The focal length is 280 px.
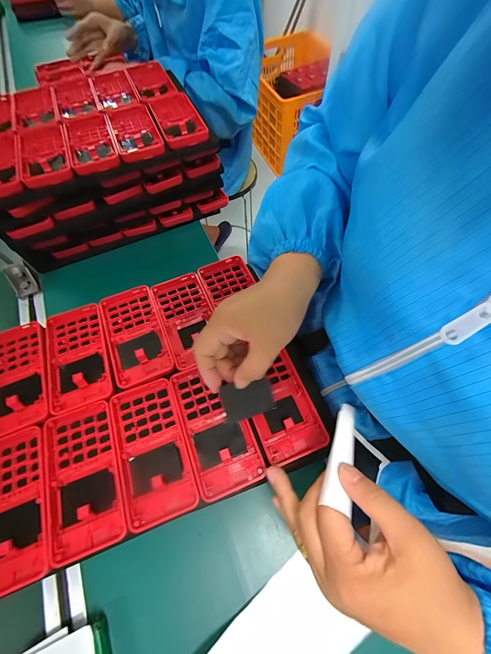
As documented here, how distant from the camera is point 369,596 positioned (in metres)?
0.159

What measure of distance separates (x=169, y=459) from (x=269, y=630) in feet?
0.757

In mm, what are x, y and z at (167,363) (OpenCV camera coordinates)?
(-85, 40, 301)

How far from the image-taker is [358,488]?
18.7cm

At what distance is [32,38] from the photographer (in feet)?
3.742

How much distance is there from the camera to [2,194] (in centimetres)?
35.7

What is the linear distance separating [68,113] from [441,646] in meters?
0.735

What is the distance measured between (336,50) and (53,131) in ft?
4.017

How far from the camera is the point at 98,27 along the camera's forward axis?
2.173 feet

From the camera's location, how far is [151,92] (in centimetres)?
47.9

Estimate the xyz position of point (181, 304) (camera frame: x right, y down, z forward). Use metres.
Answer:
(-0.080, -0.029, 0.348)

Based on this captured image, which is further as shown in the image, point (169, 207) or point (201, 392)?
point (169, 207)

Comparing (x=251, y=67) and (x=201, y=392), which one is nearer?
(x=201, y=392)

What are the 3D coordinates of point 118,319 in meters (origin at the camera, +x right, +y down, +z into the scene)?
(-0.152, -0.008, 0.335)

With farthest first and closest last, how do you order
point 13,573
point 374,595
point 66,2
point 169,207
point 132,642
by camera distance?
point 66,2
point 169,207
point 132,642
point 13,573
point 374,595

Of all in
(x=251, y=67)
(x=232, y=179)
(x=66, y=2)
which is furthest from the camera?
(x=66, y=2)

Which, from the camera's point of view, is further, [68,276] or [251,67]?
[251,67]

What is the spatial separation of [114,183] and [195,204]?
15.6 cm

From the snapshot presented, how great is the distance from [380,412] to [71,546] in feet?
0.902

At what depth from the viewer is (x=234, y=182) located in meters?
0.944

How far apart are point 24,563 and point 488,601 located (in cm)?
33.6

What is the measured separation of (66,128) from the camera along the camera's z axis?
0.415m

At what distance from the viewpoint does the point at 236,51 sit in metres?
0.581
